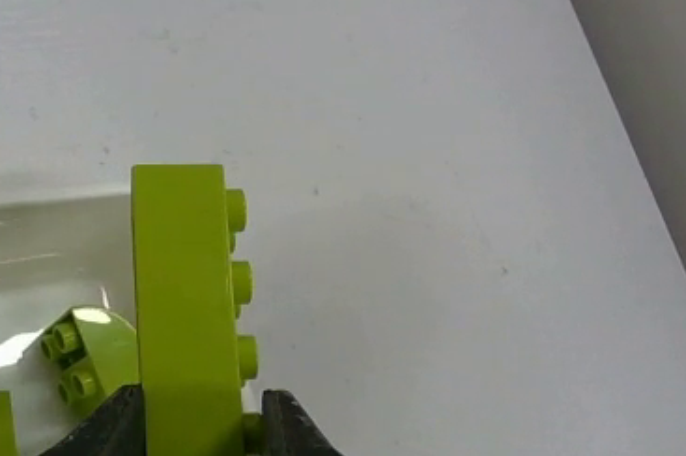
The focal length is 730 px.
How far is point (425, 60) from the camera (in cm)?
40.4
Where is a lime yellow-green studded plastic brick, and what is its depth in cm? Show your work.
Pixel: (193, 290)
Edges: (137, 323), (236, 317)
Apparent size = √((236 - 137)² + (323 - 317)²) = 99 px
Real size ≈ 1.9 cm
Depth = focal length × real size / apparent size = 730 × 1.9 / 99 = 14.0 cm
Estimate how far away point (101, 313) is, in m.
0.238
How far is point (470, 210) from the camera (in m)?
0.391
